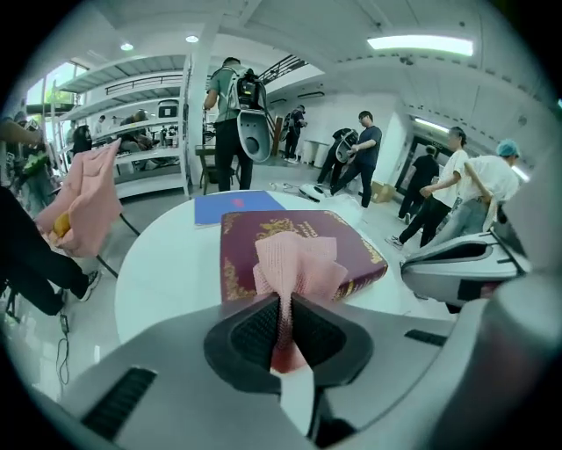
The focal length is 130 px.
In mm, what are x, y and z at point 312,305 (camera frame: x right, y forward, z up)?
(19, 80, -52)

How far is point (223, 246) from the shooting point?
0.483 ft

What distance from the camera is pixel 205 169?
1449 millimetres

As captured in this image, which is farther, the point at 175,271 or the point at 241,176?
the point at 241,176

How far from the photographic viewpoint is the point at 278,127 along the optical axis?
374.7 centimetres

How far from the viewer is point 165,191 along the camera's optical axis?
1595 millimetres

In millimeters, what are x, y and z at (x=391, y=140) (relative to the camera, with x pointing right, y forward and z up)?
(2766, 2476, 2240)

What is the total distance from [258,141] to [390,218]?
2896 millimetres

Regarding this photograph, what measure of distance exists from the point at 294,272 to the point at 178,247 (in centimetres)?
19.9

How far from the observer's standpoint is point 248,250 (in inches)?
5.89

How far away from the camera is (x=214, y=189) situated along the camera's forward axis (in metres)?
1.894

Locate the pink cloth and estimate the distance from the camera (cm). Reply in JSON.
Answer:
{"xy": [294, 263], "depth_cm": 10.4}

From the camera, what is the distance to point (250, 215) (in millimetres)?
205

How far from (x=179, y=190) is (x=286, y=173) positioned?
2.116 m

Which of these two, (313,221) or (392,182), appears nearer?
(313,221)

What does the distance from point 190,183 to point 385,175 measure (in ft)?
15.961

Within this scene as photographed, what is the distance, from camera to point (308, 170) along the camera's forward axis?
121.01 inches

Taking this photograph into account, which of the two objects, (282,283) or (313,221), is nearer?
(282,283)
